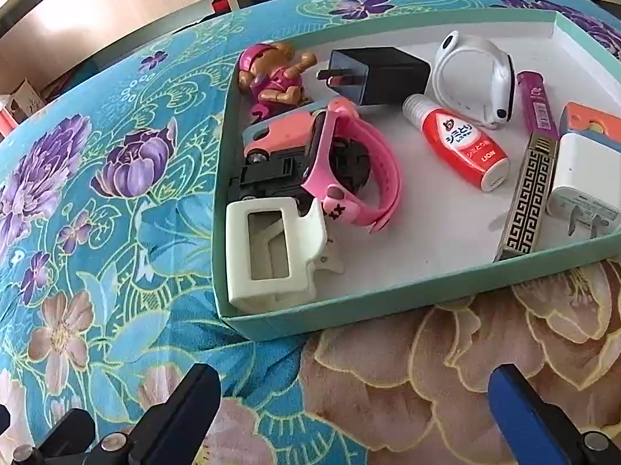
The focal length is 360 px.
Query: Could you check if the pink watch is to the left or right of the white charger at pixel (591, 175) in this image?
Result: left
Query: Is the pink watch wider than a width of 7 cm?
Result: no
